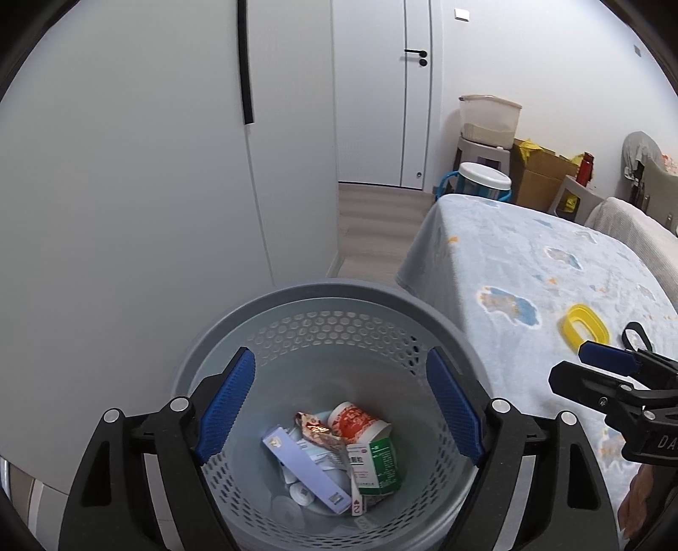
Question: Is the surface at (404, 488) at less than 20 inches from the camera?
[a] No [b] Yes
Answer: b

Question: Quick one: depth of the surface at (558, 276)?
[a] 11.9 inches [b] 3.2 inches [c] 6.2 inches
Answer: a

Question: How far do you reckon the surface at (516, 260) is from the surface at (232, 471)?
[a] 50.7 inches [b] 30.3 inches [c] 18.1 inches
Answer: c

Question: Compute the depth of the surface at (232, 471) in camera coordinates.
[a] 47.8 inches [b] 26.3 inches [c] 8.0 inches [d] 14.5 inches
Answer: c

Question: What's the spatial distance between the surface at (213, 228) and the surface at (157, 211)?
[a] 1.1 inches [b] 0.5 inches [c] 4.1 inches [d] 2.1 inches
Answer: c

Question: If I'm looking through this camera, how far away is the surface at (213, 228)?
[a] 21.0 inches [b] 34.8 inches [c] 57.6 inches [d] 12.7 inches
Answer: d

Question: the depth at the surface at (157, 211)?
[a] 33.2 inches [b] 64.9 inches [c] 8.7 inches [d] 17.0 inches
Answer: c

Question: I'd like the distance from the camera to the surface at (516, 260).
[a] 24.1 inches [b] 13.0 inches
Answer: b

